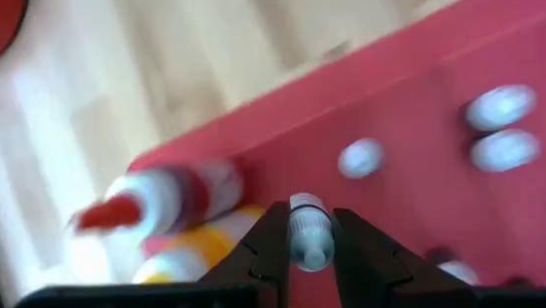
<question>Camera distance of the tray floor at (431, 209) in mm?</question>
<answer>183 millimeters</answer>
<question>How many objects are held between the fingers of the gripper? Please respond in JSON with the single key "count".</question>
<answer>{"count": 1}</answer>
<question>Give me the range from the camera to point (267, 134). In mm, please.</question>
<answer>213 millimeters</answer>
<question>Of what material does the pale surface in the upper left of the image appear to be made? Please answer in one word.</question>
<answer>Wood</answer>
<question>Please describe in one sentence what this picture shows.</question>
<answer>A black gripper holds a small, whitish, ridged object above a red tray containing several small white objects, with a bottle with a red-orange tip and a yellow and white object at the left.</answer>
